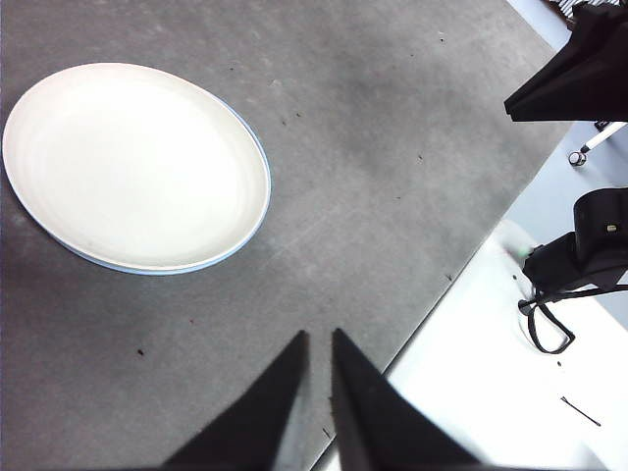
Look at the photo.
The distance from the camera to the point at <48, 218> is 340 mm.
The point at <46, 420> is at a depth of 290 mm.
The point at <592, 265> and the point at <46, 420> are 490 mm apart.
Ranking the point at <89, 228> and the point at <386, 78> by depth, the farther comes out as the point at <386, 78>.
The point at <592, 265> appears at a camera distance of 454 mm.
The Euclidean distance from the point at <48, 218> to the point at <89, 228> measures 29 mm.
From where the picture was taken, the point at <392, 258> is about 473 mm away.
